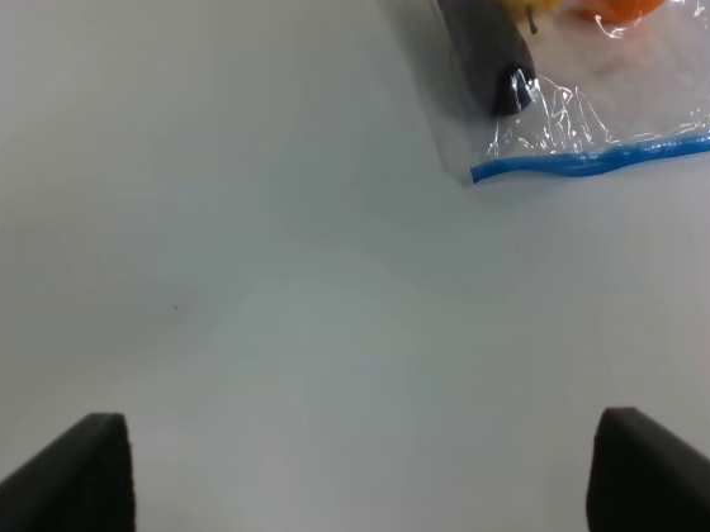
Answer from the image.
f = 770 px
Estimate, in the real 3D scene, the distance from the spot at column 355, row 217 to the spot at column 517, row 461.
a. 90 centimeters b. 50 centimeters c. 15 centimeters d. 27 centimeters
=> c. 15 centimeters
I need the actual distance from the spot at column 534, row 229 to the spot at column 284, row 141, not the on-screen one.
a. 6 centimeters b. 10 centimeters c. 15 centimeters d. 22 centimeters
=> c. 15 centimeters
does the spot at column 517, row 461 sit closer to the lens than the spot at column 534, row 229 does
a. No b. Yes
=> b. Yes
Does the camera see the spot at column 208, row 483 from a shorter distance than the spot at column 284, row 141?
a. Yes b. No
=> a. Yes
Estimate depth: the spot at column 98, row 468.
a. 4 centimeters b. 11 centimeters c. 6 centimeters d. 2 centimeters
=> b. 11 centimeters
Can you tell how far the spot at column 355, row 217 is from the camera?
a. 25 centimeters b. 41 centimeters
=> b. 41 centimeters
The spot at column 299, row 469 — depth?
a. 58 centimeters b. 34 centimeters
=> b. 34 centimeters
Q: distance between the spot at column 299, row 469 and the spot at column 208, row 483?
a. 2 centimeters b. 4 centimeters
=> b. 4 centimeters
